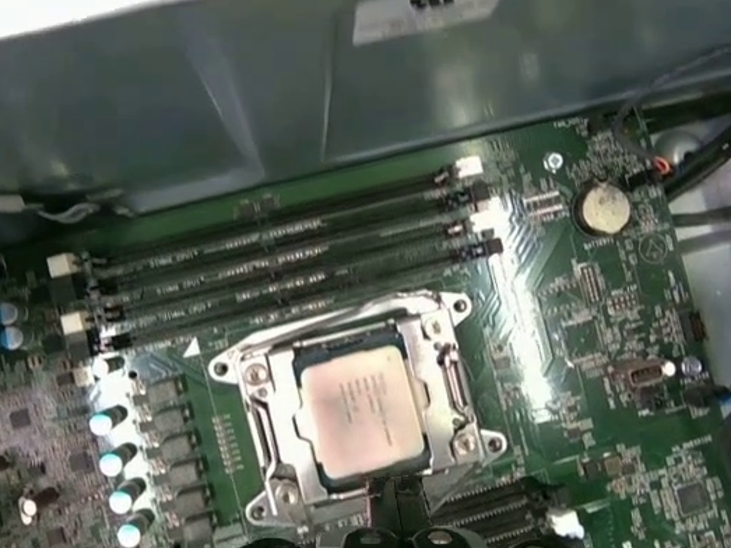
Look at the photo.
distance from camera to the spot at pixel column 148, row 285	20.5 cm
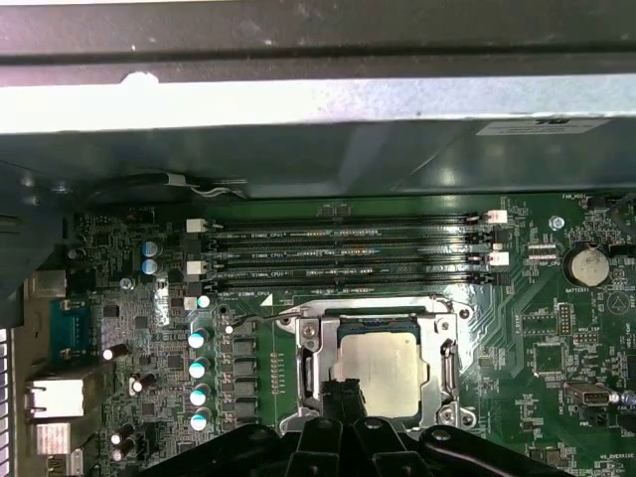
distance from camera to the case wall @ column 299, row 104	5.9 cm
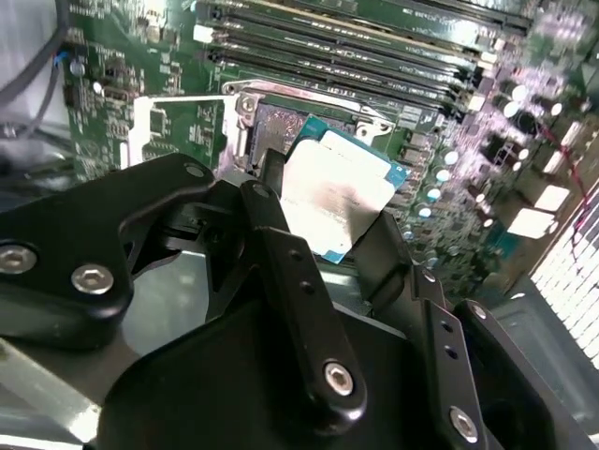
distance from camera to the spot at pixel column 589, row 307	19.3 cm
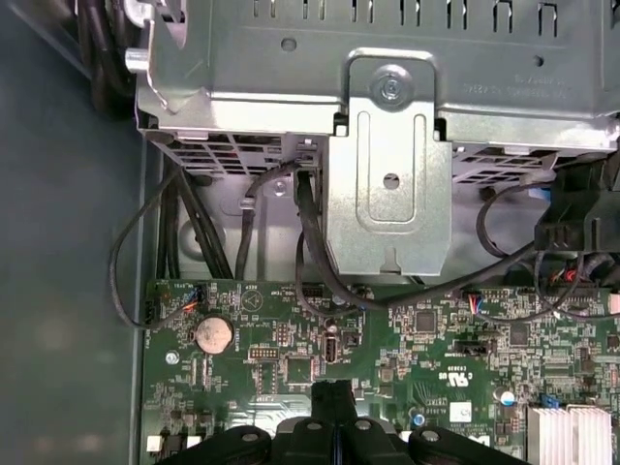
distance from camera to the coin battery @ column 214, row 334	21.4 cm
